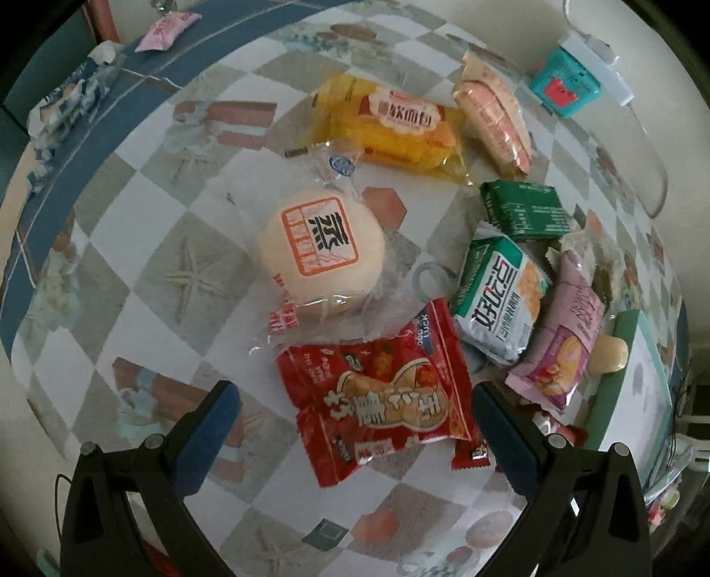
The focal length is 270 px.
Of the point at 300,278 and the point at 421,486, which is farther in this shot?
the point at 421,486

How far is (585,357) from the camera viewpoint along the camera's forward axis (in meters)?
0.13

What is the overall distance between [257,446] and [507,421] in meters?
0.13

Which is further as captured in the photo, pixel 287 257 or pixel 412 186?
pixel 412 186

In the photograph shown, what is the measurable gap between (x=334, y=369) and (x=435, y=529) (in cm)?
15.0

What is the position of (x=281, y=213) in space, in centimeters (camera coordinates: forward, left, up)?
(10.4, 2.9, 3.7)

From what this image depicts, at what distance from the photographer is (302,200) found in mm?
106

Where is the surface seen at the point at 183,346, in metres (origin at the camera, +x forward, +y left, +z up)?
(0.132, 0.096, -0.024)

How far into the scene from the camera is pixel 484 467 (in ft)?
0.50

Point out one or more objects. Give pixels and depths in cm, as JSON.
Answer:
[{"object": "red peanut pack", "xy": [377, 395], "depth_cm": 10.4}, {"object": "yellow cake pack", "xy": [400, 124], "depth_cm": 12.8}, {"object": "green-and-white cracker pack", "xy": [499, 298], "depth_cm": 13.6}]

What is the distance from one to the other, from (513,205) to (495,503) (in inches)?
8.63

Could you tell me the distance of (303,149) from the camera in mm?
121

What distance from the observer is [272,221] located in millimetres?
104

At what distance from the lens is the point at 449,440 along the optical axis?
0.490 ft

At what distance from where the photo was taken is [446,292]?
160mm

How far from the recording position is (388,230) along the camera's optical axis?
15.9 centimetres

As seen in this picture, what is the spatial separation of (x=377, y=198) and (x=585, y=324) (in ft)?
0.54

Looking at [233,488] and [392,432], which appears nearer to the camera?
[392,432]
